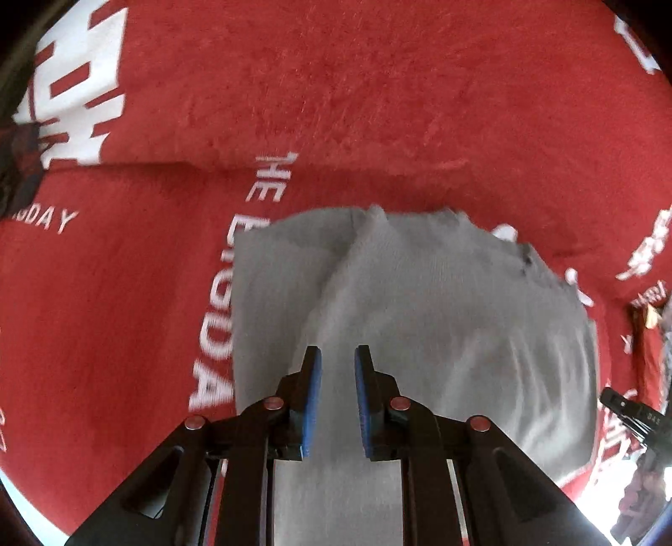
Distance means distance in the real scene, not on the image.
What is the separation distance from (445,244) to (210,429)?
0.206 metres

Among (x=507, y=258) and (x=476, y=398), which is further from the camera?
(x=507, y=258)

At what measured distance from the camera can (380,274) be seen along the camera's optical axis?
0.572ft

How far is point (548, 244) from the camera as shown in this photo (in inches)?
9.27

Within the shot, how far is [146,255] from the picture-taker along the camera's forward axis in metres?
0.157

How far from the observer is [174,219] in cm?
17.3

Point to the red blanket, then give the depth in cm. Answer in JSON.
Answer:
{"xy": [378, 105], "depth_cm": 12.9}

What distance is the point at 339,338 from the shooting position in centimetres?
15.3

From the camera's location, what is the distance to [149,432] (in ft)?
0.404

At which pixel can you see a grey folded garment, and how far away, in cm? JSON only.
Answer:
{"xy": [462, 315], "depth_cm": 17.8}

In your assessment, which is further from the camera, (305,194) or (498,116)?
(305,194)

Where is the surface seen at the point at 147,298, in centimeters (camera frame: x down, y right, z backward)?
(1.0, -13.8, -15.1)

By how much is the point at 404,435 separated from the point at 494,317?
16.5 centimetres

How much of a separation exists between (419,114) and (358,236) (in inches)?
3.86

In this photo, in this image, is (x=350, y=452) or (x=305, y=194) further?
(x=305, y=194)

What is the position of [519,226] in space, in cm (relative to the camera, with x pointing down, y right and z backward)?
(-6.3, 19.6, -22.3)

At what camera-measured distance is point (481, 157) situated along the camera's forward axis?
0.153 m

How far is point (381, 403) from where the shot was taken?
76mm

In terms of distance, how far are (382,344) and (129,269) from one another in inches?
7.56
